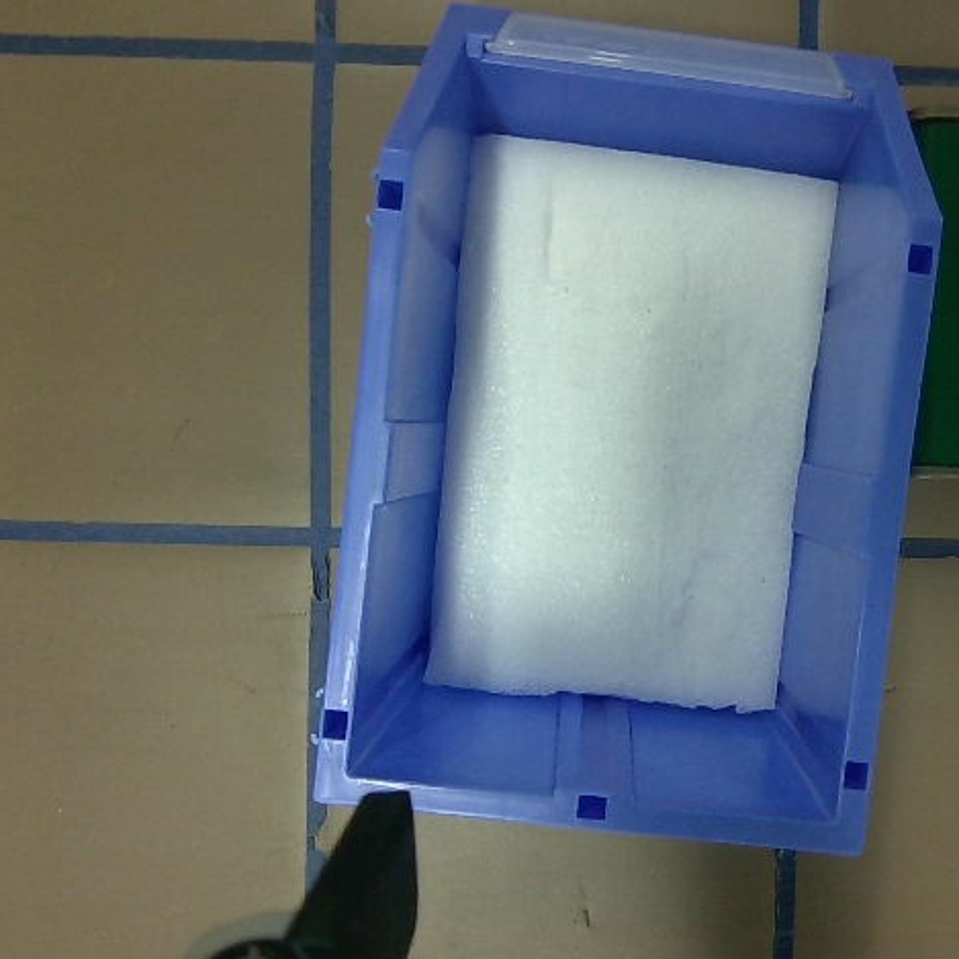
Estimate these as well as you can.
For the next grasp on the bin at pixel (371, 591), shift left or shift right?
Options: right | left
left
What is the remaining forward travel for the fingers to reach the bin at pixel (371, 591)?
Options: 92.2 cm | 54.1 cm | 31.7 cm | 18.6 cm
18.6 cm
